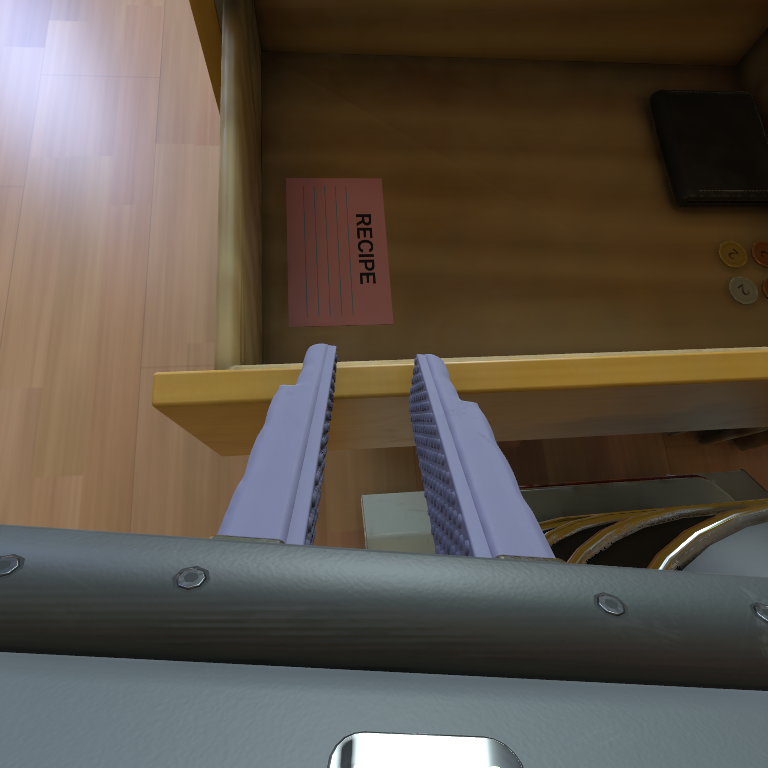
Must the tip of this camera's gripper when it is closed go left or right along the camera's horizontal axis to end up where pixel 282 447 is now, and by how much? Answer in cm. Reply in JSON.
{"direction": "left", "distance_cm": 2.0}

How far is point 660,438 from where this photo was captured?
2.587 feet

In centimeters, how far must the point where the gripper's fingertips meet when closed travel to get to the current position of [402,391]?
2.7

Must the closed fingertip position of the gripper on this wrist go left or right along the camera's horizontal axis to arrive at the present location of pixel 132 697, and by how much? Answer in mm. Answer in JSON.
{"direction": "left", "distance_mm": 21}

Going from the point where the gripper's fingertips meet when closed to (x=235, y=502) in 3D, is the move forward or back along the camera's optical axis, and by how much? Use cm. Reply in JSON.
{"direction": "back", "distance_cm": 10.6}

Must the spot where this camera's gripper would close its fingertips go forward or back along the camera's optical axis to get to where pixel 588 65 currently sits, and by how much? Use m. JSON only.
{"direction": "forward", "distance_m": 0.262}

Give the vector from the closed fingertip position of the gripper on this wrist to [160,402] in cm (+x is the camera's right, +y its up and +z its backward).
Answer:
(-9.2, -1.1, -1.1)

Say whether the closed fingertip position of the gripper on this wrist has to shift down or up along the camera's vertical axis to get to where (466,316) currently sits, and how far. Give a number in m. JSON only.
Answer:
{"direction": "up", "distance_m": 0.048}

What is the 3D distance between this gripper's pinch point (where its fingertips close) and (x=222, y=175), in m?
0.16

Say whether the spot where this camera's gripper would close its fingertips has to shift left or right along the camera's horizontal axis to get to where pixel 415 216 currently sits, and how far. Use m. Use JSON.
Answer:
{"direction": "right", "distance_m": 0.029}

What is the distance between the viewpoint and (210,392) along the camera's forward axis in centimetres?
22.3

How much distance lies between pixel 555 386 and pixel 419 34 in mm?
360

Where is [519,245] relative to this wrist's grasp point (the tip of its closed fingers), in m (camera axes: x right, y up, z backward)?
(0.112, 0.108, -0.199)

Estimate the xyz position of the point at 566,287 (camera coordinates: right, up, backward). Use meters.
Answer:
(0.143, 0.076, -0.400)

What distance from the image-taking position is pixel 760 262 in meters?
0.42

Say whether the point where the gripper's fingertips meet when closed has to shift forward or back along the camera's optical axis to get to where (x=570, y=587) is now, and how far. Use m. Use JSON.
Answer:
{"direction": "back", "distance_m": 0.133}

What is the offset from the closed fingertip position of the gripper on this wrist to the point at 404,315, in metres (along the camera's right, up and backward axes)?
(0.019, 0.048, -0.172)

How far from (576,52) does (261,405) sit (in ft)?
1.47

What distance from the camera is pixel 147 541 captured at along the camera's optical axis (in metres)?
0.07

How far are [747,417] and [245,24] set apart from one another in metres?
0.43
